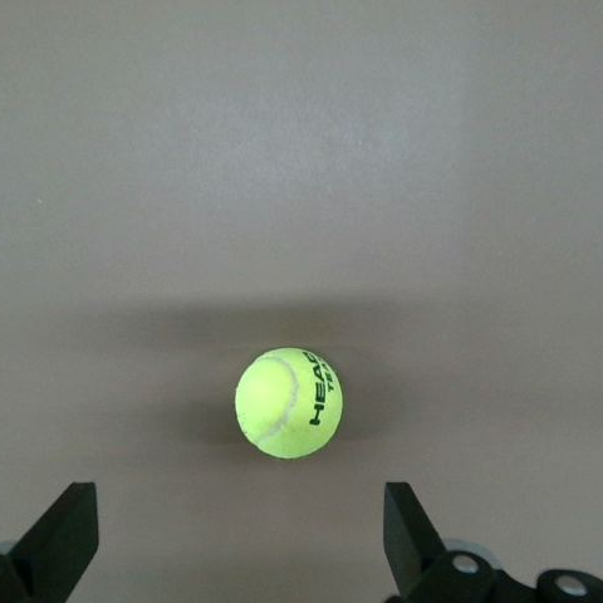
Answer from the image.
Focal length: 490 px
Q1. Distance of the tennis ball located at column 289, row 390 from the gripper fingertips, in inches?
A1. 4.5 in away.

